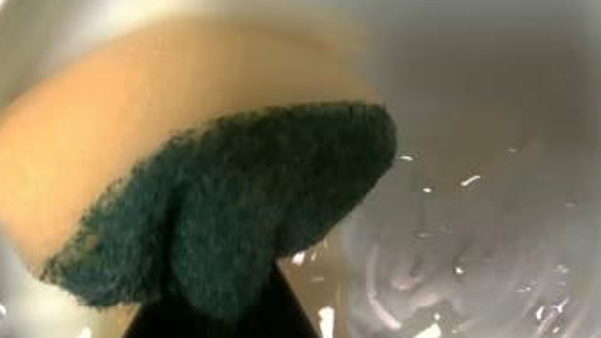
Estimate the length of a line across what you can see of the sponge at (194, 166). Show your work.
True size ≈ 4.2 cm
Edge pixels: (87, 55), (280, 255)
Apparent size = √((280 - 87)² + (255 - 55)²) = 278 px
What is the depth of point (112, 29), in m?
0.089
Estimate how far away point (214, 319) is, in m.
0.079
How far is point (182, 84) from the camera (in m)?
0.085
